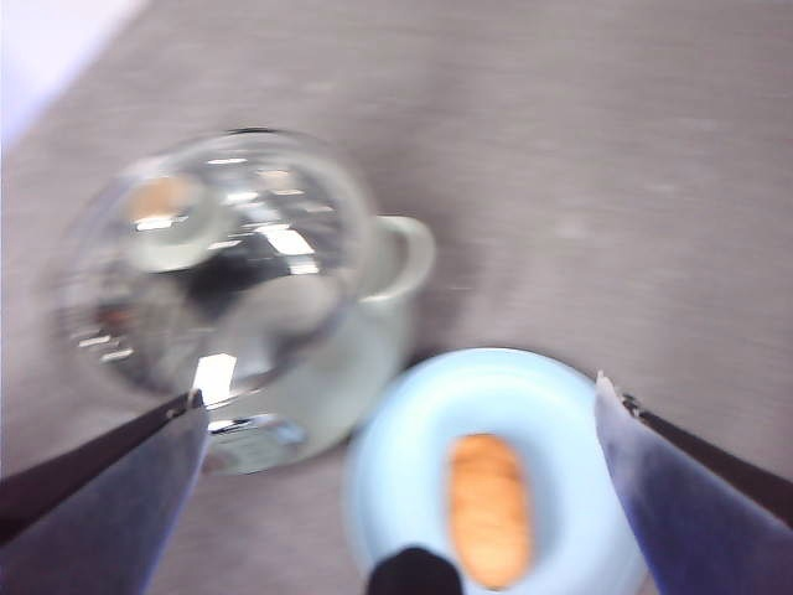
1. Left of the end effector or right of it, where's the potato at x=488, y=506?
right
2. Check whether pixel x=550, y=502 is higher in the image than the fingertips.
no
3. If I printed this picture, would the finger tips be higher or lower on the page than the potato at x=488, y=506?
higher
